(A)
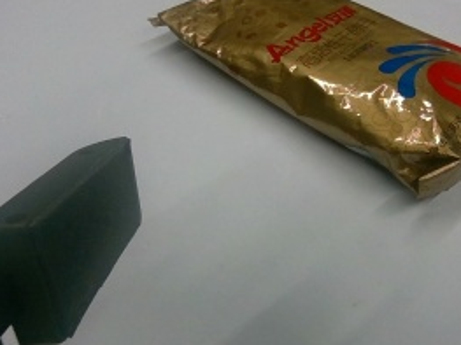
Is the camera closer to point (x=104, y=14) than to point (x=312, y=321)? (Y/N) N
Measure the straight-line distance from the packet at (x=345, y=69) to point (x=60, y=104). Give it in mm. 149 mm
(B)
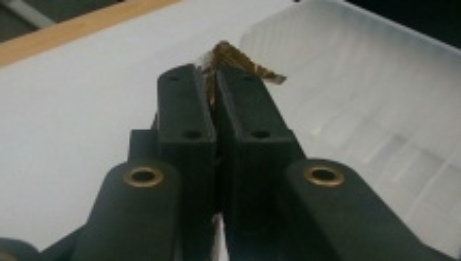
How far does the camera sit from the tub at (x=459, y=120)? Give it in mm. 409 mm
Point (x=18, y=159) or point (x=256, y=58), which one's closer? point (x=18, y=159)
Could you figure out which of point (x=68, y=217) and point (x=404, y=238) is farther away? point (x=68, y=217)
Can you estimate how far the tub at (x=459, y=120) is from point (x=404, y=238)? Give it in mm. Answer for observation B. 385 mm
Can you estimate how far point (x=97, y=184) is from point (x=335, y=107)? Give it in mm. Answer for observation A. 113 mm
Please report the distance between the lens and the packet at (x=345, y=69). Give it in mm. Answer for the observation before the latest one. 167 mm
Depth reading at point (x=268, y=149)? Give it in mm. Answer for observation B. 84 mm
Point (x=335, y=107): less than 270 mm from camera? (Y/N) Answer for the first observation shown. Y
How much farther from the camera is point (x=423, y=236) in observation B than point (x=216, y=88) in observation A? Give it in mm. 146 mm
